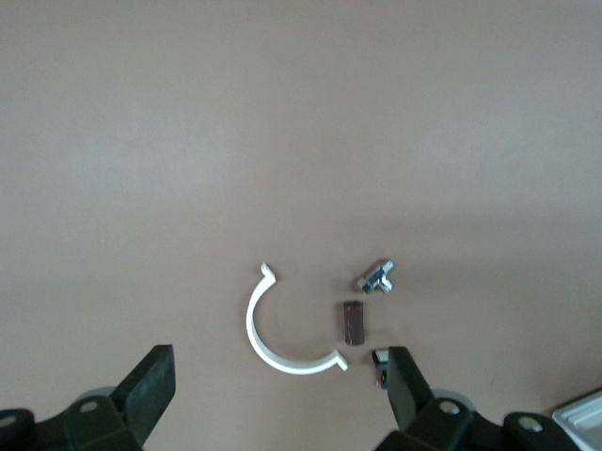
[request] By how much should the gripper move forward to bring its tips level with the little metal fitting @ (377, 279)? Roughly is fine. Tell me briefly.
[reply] 371 mm.
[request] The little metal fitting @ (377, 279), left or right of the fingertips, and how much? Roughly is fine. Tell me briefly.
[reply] From here, 118 mm right.
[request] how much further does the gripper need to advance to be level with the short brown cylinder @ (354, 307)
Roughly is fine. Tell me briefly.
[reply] I'd say 371 mm.
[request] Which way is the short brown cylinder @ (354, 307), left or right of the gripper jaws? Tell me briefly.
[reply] From what I can see, right.
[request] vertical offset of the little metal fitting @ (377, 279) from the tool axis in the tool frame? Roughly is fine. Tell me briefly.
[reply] It's 44 mm down in the gripper's frame.
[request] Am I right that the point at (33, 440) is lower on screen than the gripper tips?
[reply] Yes.
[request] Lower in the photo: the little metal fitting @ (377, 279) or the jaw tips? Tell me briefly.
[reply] The jaw tips are lower in the photo.
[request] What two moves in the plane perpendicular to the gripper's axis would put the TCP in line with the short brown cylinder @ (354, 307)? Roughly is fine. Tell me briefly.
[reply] It's 84 mm right and 87 mm down.
